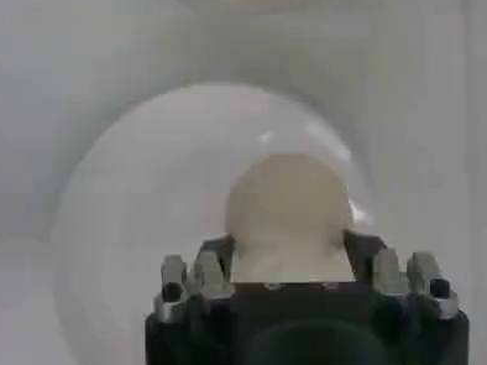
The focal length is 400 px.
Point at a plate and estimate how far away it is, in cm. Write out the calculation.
Location: (122, 225)
Opposite edges: (55, 294), (318, 116)
Size in the image = sqrt((318 - 55)^2 + (294 - 116)^2) = 318 px
Real size: about 28.4 cm
Distance = focal length * real size / size in the image = 400 * 28.4 / 318 = 35.7 cm
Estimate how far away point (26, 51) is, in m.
0.335
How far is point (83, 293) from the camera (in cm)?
33.2
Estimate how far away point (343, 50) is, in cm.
43.3
